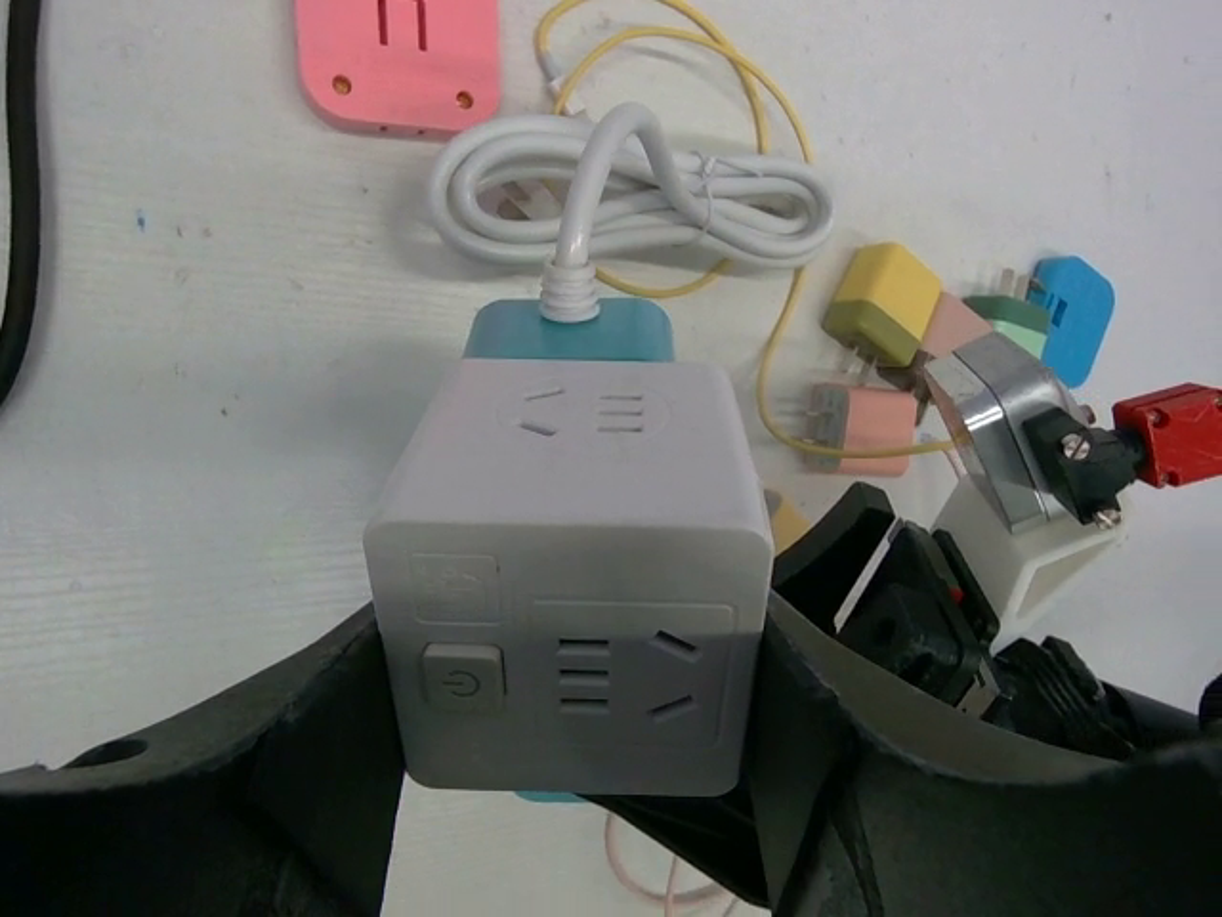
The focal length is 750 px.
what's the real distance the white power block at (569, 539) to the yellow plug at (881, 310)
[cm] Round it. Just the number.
27
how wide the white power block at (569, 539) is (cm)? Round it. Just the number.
6
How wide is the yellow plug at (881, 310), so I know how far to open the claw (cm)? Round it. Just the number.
5
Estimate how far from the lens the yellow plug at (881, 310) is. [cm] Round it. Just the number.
33
